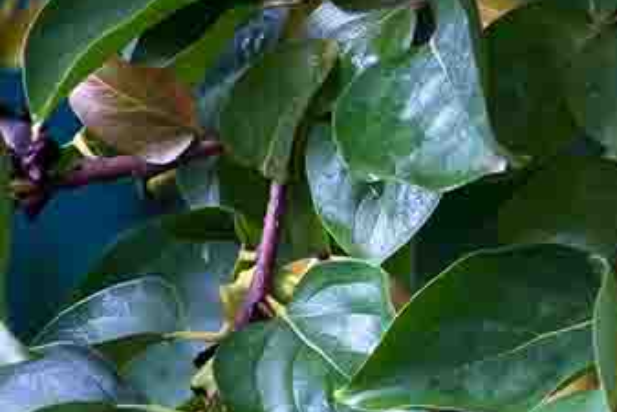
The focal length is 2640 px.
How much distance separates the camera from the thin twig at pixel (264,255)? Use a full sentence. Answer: From the viewpoint of this photo, the thin twig at pixel (264,255) is 29.7 inches away.
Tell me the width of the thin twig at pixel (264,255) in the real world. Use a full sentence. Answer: For the thin twig at pixel (264,255), the width is 0.2 inches.
